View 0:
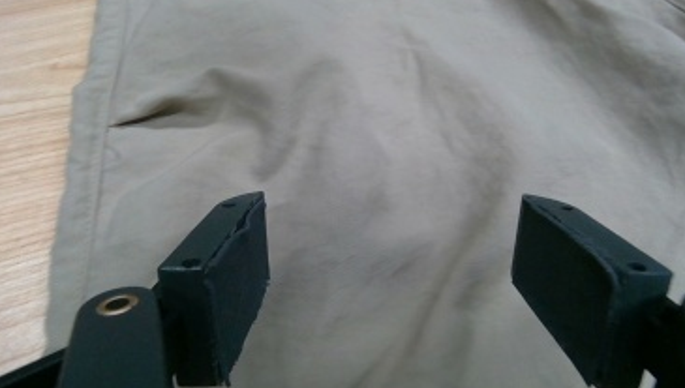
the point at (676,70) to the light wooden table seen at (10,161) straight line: 25 cm
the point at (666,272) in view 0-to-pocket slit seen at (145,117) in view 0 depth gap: 8 cm
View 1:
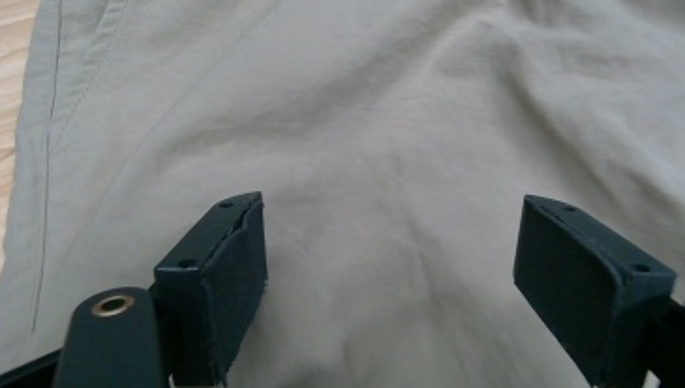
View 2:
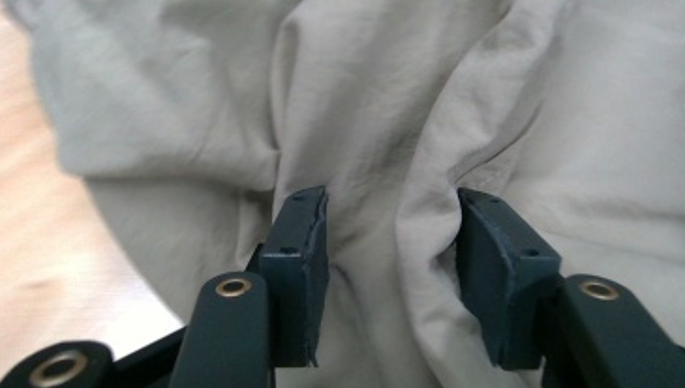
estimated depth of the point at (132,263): 11 cm
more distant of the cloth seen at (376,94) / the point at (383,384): the cloth seen at (376,94)
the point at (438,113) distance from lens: 10 cm
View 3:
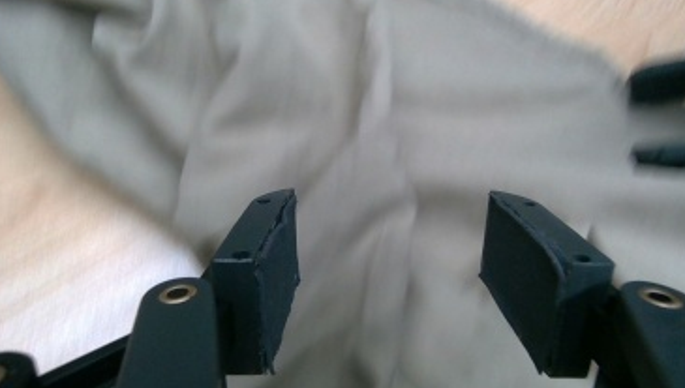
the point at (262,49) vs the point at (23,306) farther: the point at (262,49)
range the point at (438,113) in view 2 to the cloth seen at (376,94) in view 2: 2 cm
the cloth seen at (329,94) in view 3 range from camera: 20 cm
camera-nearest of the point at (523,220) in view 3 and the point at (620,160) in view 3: the point at (523,220) in view 3
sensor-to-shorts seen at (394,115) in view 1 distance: 16 cm
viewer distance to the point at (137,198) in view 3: 17 cm
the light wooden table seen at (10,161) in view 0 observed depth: 13 cm
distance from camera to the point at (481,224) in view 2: 8 cm
